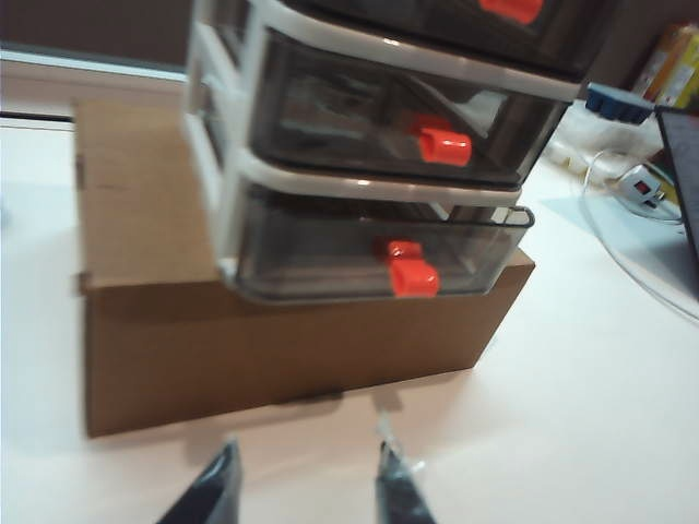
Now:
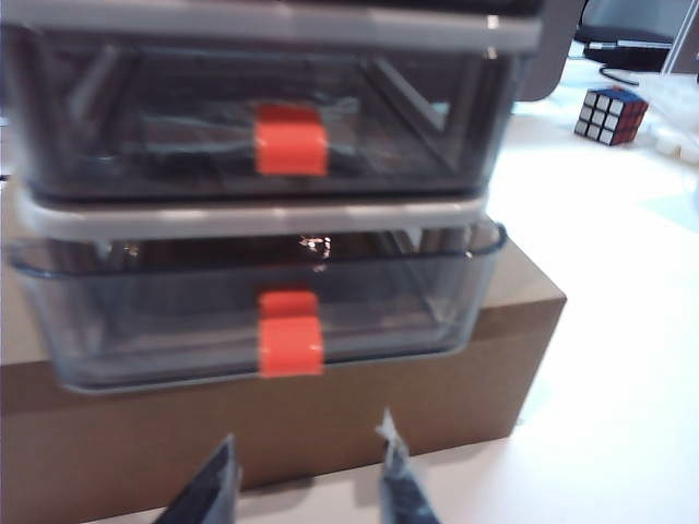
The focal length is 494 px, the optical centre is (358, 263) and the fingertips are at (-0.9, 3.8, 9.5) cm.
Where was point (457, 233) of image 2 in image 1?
[489, 211]
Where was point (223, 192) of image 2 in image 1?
[384, 169]
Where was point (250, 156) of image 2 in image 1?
[406, 146]
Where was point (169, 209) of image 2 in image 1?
[349, 177]
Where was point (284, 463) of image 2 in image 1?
[326, 379]
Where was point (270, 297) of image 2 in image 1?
[395, 244]
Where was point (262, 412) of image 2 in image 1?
[330, 336]
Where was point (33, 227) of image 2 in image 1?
[256, 178]
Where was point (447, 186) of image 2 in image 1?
[504, 180]
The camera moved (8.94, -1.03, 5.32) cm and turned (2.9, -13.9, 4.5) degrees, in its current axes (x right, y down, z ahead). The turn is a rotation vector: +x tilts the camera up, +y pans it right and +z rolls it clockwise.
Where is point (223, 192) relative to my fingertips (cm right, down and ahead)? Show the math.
Match in image 1: (384, 169)
Lens distortion: small
Without the rotation = (384, 169) rotated by (-2.9, 13.9, -4.5) degrees = (500, 185)
Shift in x = 500 - 223 = 277 px
Pixels from centre = 500 - 358 = 142 px
Depth = (focal length · move right - pixels from centre · move ahead) / shift = (494 · 8.94 - 142 · 5.32) / 277 = (4416.36 - 755.44) / 277 = 3660.92 / 277 = 13.2 cm
Right of the camera = (x - centre x) · depth / focal length = (223 - 358) · 13.2 / 494 = -3.6 cm
Down from the camera = (y - centre y) · depth / focal length = (192 - 263) · 13.2 / 494 = -1.9 cm
From the fingertips = (right, down, depth) - fingertips = (-3.6, -1.9, 13.2) - (-0.9, 3.8, 9.5) = (-2.7, -5.7, 3.7) cm
Between the fingers? no
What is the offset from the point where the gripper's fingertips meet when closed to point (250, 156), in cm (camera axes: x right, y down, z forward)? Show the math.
Match in image 1: (406, 146)
Lens distortion: small
Without the rotation = (406, 146) rotated by (-2.9, 13.9, -4.5) degrees = (522, 158)
Shift in x = 522 - 250 = 272 px
Pixels from centre = 522 - 358 = 164 px
Depth = (focal length · move right - pixels from centre · move ahead) / shift = (494 · 8.94 - 164 · 5.32) / 272 = (4416.36 - 872.48) / 272 = 3543.88 / 272 = 13.0 cm
Right of the camera = (x - centre x) · depth / focal length = (250 - 358) · 13.0 / 494 = -2.8 cm
Down from the camera = (y - centre y) · depth / focal length = (156 - 263) · 13.0 / 494 = -2.8 cm
From the fingertips = (right, down, depth) - fingertips = (-2.8, -2.8, 13.0) - (-0.9, 3.8, 9.5) = (-1.9, -6.6, 3.5) cm
Between the fingers? no
